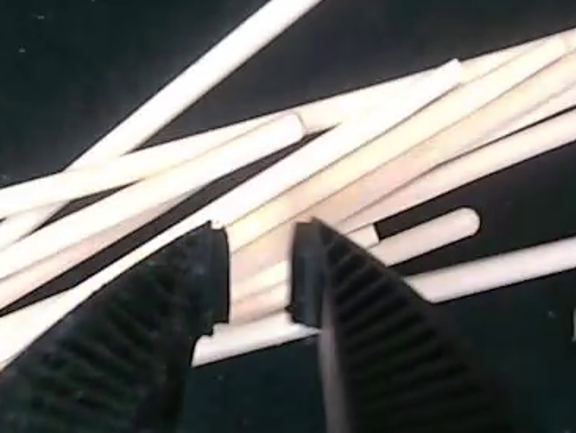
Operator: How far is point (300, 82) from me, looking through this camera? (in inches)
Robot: approx. 5.5 inches
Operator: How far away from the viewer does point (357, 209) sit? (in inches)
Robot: approx. 5.9 inches
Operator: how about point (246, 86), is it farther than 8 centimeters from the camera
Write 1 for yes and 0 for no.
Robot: 1
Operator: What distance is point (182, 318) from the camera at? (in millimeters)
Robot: approx. 111 millimeters
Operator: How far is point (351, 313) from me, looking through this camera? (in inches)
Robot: approx. 4.3 inches
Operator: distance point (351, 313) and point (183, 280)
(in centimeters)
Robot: approx. 2.8 centimeters
